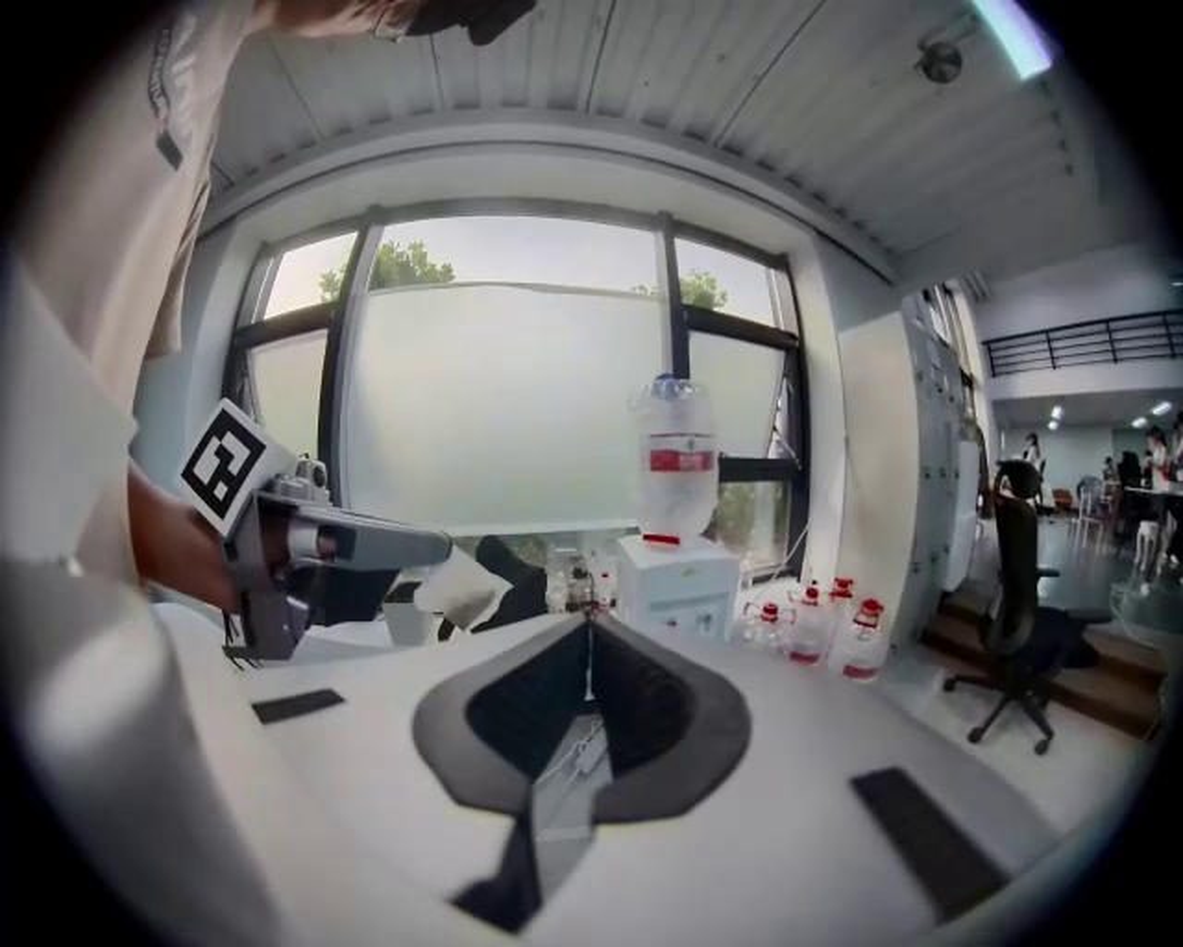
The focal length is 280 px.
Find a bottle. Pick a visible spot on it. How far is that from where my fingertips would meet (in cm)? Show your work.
Where the fingertips would meet: pixel (577, 605), depth ~ 10.7 cm
Bottle: pixel (671, 409), depth ~ 69.0 cm
Forward = object depth - fingertip depth = 69.0 - 10.7 = 58.3 cm
Right of the fingertips ~ 20.4 cm
Down from the fingertips ~ -21.8 cm
Straight-line distance = sqrt(forward**2 + right**2 + down**2) = sqrt(58.3**2 + 20.4**2 + (-21.8)**2) = 65.5 cm
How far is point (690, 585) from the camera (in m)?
0.67
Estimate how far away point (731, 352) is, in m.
1.44
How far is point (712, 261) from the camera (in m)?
1.43
